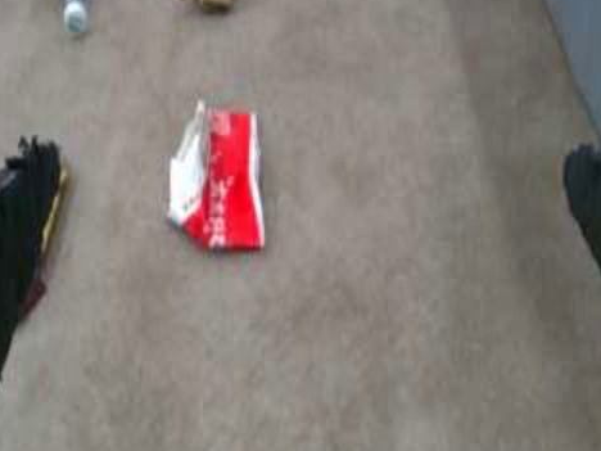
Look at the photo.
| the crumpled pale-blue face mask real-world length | No crumpled pale-blue face mask visible. |
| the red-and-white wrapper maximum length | 159 mm. |
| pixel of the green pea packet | Not in this picture. |
